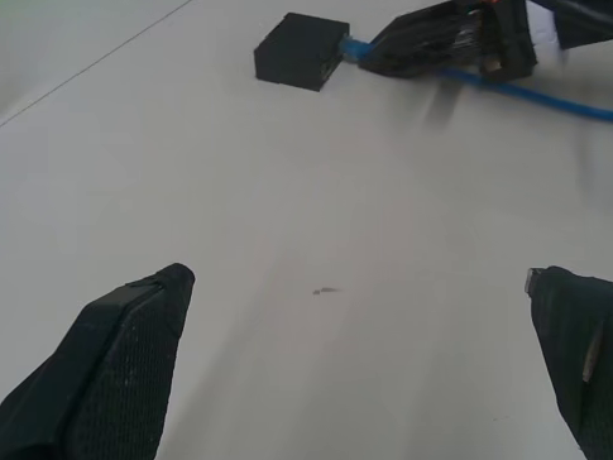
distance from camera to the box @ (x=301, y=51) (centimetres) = 31.0
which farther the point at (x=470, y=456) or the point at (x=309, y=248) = point at (x=309, y=248)
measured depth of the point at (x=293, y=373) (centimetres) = 17.8
